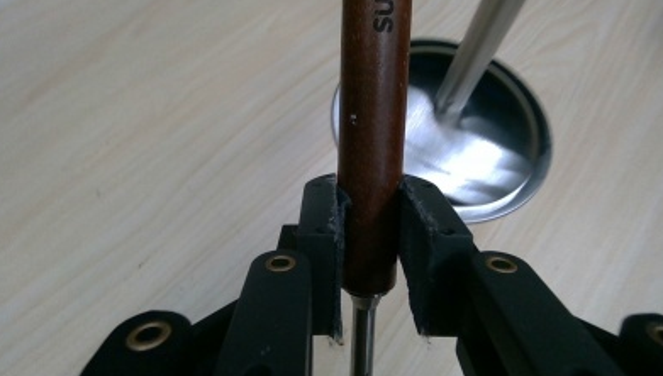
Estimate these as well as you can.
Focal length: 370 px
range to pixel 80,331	0.18 metres
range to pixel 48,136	0.23 metres
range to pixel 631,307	0.20 metres
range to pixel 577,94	0.27 metres
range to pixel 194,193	0.22 metres
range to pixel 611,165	0.24 metres
